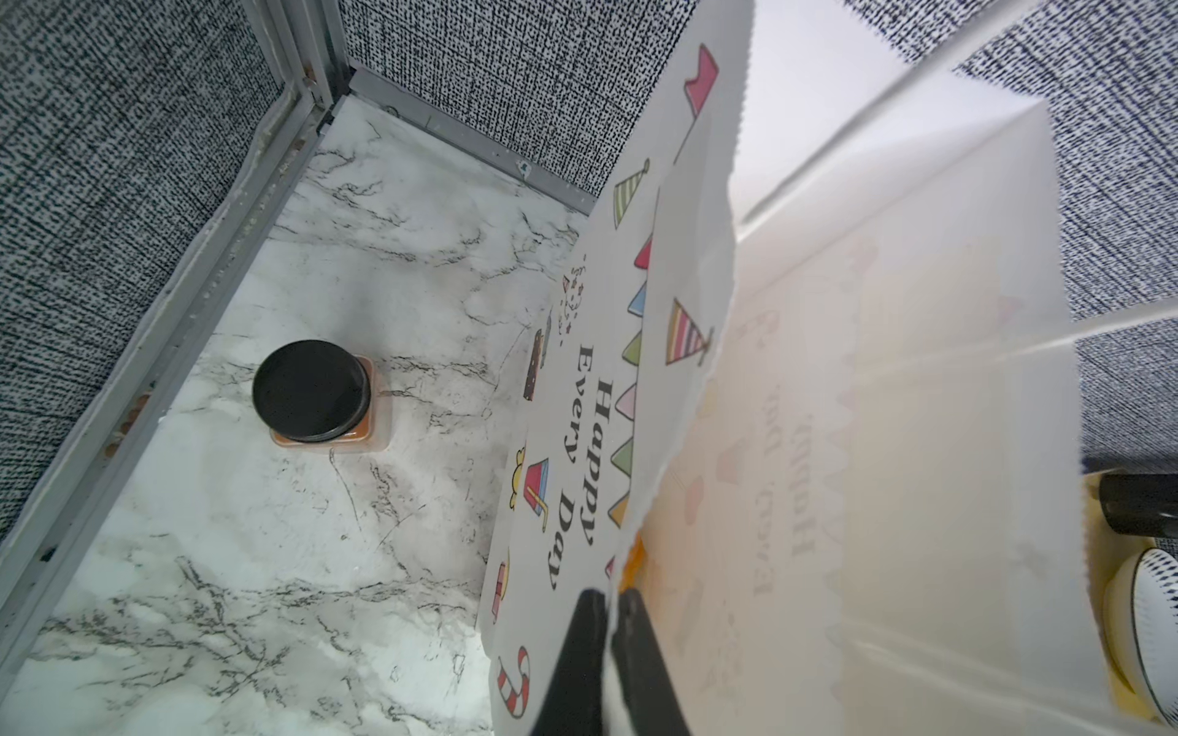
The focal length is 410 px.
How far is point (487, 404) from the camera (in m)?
0.309
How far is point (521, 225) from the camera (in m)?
0.349
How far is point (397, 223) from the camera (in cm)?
31.2
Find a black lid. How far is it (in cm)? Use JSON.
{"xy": [313, 394], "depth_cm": 18.2}
